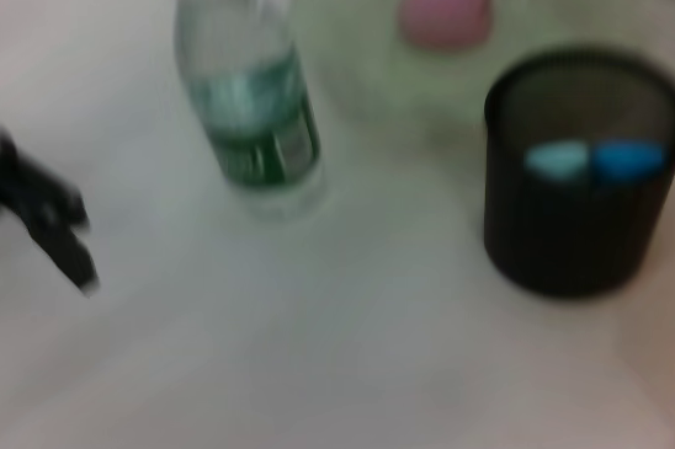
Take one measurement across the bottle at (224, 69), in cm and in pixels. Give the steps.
Real size ~ 5.8 cm
Endpoints: (183, 83), (294, 47)
Size in pixels = sqrt((294 - 183)**2 + (83 - 47)**2) = 117 px
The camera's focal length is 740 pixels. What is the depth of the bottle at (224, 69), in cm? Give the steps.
Depth = focal length * real size / size in pixels = 740 * 5.8 / 117 = 36.7 cm
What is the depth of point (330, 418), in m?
0.343
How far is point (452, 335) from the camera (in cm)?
36.0
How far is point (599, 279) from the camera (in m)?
0.350
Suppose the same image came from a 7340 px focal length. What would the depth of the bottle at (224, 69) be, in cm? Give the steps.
Depth = focal length * real size / size in pixels = 7340 * 5.8 / 117 = 363.9 cm
